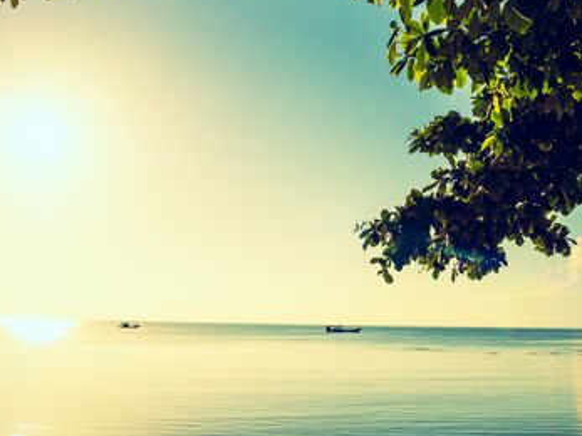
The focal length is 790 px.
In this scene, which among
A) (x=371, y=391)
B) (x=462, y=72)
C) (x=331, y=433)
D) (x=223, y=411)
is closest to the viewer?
(x=462, y=72)

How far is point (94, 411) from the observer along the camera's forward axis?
39.8m

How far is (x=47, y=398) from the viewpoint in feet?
155

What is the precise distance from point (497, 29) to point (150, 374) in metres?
65.0

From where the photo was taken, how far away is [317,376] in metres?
68.3

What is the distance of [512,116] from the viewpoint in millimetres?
9185

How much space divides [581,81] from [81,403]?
41.6m

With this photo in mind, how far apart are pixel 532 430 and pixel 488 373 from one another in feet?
153

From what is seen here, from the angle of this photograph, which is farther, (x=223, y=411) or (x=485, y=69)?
(x=223, y=411)

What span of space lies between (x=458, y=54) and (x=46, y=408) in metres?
39.9

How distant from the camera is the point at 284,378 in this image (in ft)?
215

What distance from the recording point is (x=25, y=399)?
46.5 m

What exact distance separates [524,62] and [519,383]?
212ft

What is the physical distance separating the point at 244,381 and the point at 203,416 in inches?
935

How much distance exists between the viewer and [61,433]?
32211mm

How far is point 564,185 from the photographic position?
959cm

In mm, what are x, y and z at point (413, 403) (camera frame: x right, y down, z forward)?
(7057, 10756, 46424)

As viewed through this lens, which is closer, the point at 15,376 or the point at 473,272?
the point at 473,272

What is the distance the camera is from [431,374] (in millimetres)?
75515

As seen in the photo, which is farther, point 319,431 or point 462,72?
point 319,431

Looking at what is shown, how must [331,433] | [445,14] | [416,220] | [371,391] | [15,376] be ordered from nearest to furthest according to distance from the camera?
[445,14] < [416,220] < [331,433] < [371,391] < [15,376]

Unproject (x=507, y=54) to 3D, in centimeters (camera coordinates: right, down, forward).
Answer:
(168, -128, 628)

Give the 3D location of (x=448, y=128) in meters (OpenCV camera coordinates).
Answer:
(2.12, -1.22, 10.83)
